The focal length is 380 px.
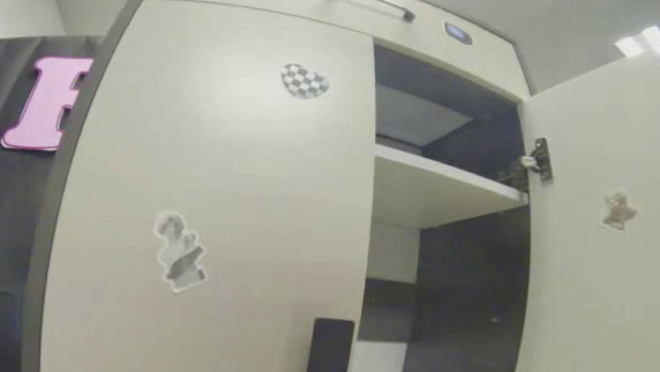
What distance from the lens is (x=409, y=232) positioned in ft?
2.381

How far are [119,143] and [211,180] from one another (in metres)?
0.090

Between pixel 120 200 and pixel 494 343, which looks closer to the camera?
pixel 120 200

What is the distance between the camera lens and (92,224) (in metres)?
0.249

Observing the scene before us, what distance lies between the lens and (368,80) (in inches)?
15.52

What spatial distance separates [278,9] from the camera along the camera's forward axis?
1.286 feet

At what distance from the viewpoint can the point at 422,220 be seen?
25.78 inches

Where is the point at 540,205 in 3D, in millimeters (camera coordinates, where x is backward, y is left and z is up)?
(-448, -289, -11)

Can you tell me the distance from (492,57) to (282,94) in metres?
0.377

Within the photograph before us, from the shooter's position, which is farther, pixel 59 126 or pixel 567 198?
pixel 59 126

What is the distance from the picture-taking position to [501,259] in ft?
1.654

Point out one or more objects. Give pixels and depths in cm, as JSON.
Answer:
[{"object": "shoe cabinet", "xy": [458, 327], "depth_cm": 54.2}]

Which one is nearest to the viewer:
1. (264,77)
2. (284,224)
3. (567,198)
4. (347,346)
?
(347,346)

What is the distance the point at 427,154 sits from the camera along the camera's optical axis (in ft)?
2.489

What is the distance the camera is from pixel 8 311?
540 mm

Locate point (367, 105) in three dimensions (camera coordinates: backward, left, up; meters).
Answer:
(-0.379, -0.041, 0.096)

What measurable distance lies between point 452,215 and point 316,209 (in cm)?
35.2

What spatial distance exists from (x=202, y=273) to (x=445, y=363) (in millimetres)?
476
